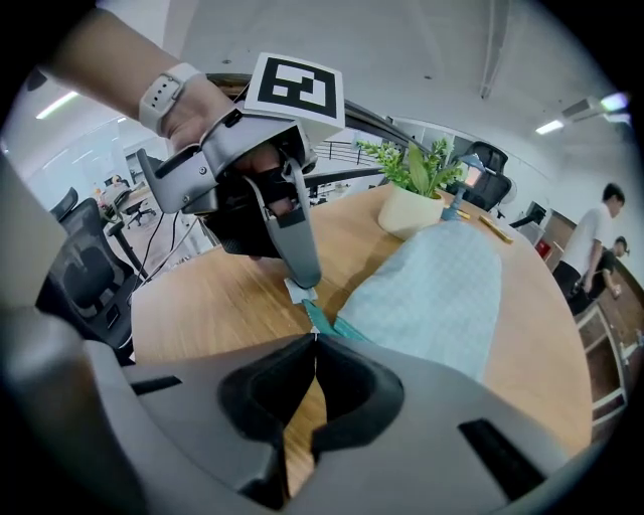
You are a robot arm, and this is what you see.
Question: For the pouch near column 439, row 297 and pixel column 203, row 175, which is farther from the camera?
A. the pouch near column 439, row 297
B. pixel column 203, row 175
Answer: A.

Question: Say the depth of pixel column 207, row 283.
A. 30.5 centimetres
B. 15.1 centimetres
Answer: B.

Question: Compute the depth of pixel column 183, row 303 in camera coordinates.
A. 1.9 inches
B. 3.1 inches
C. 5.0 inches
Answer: C.

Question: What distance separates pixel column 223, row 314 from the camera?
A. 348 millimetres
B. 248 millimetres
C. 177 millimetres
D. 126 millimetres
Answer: D.

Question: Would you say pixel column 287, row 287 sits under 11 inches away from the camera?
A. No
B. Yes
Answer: B.

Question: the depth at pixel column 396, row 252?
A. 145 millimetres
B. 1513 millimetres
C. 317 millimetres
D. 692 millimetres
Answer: A.

